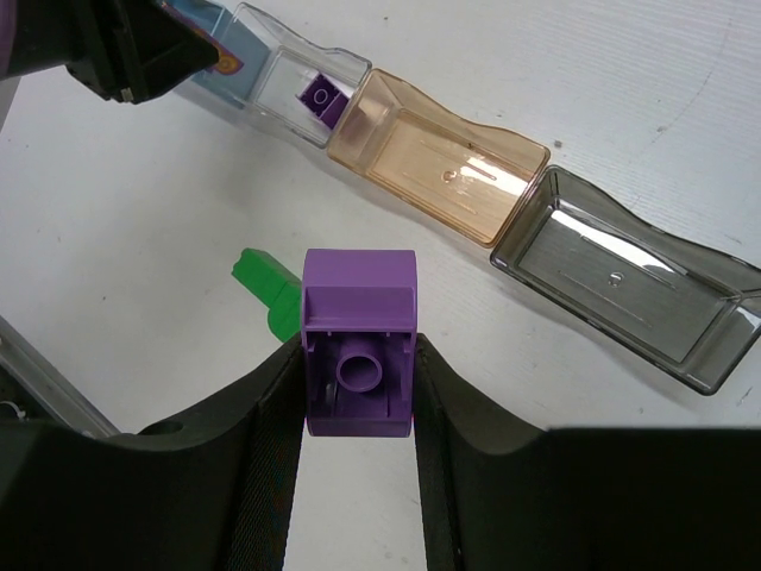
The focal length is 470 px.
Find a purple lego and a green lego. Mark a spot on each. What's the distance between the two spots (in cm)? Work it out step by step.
Purple lego: pixel (358, 292), depth ≈ 12.5 cm
Green lego: pixel (257, 270), depth ≈ 44.4 cm
Gap in the image plane ≈ 11.3 cm
Depth gap = 44.4 − 12.5 = 31.9 cm
Distance = √(gap in the image plane² + depth gap²) = √(11.3² + 31.9²) = 33.8 cm
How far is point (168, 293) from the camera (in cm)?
52.6
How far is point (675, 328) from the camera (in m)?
0.339
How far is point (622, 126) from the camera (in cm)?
36.0
